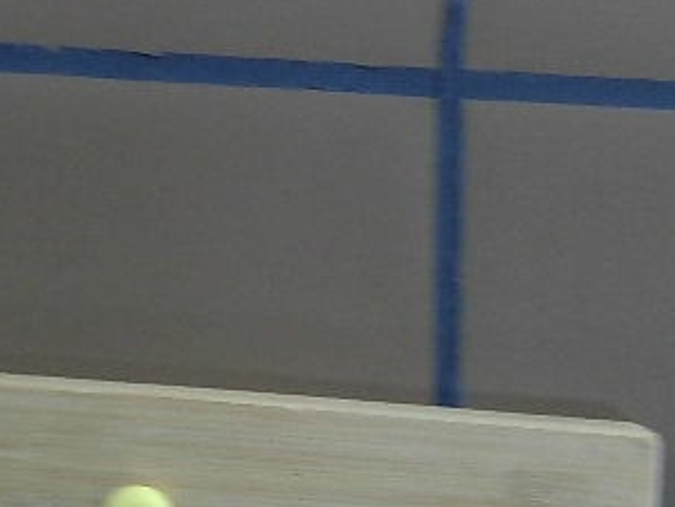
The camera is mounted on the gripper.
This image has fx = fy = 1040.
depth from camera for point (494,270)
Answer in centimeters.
36.1cm.
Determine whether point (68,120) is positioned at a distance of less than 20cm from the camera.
No.
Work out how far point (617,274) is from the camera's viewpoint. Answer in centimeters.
36.6cm.
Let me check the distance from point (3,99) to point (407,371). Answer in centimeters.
16.4cm.
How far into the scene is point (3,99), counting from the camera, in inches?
13.4in.
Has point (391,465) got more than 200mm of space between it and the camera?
Yes.
